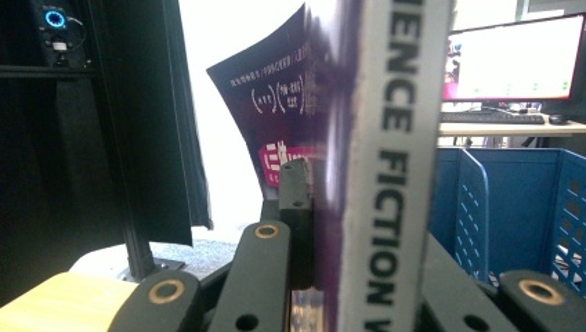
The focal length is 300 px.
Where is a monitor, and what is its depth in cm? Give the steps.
Pixel: (512, 61)
Opposite edges: (512, 23), (515, 99)
Span in the image = √((515 − 512)² + (99 − 23)²) = 76 px
Actual span ≈ 36.6 cm
Depth = focal length × actual span / span in the image = 300 × 36.6 / 76 = 144.5 cm
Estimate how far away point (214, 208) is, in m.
2.046
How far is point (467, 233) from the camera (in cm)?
26.7
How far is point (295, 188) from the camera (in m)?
0.093
